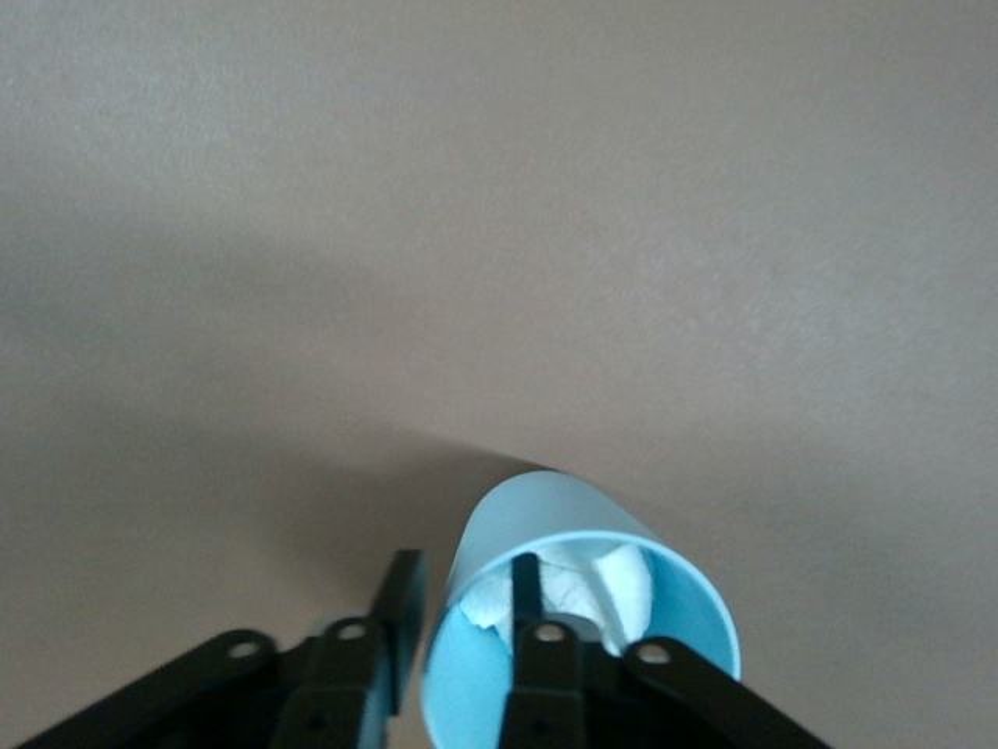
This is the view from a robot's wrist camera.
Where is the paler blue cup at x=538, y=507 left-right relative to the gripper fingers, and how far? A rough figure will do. right by 2 cm
